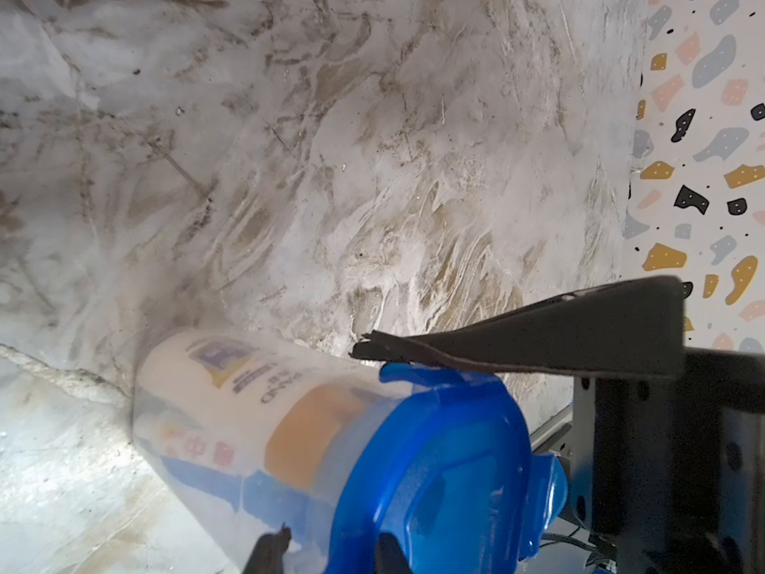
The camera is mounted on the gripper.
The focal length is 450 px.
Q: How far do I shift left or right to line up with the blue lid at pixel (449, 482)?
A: Maybe 30 mm to the right.
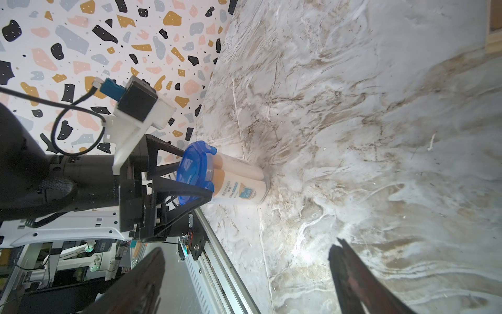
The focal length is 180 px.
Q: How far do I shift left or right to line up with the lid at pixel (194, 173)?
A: Maybe 74 mm to the left.
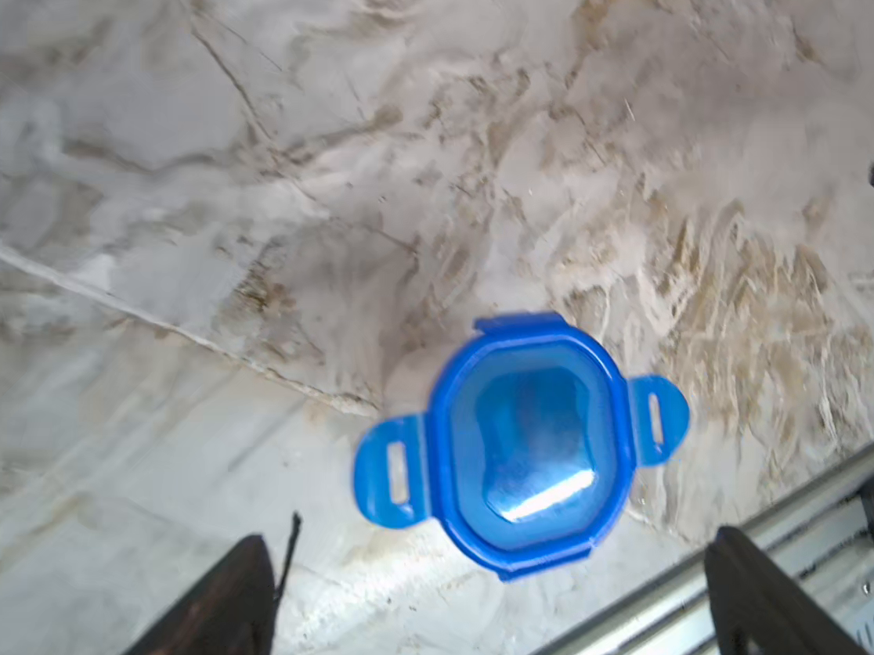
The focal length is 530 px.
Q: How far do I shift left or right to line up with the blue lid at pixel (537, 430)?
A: Maybe 15 mm to the right.
